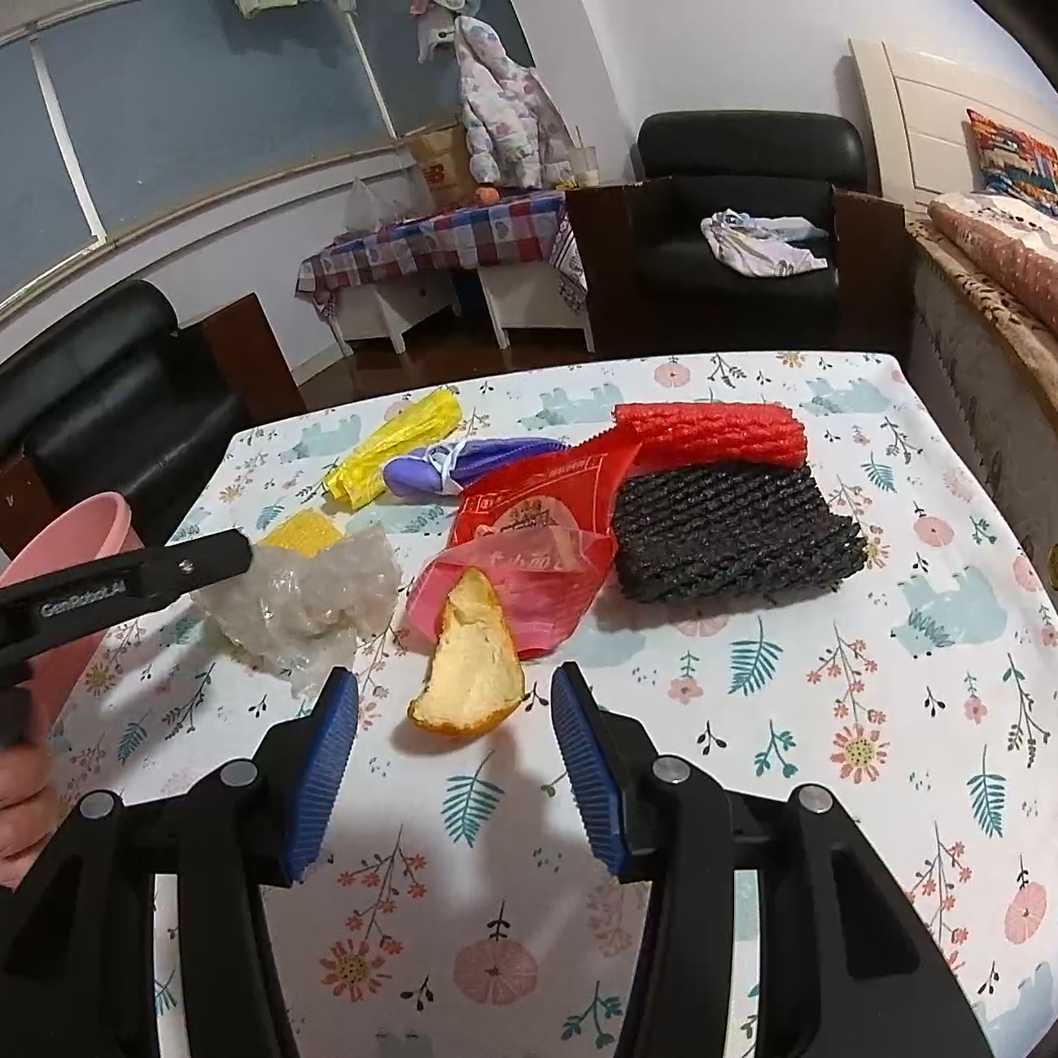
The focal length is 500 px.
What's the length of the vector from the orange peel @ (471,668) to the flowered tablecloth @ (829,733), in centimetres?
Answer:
My estimate is 12.6 centimetres.
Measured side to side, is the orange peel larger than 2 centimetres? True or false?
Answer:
true
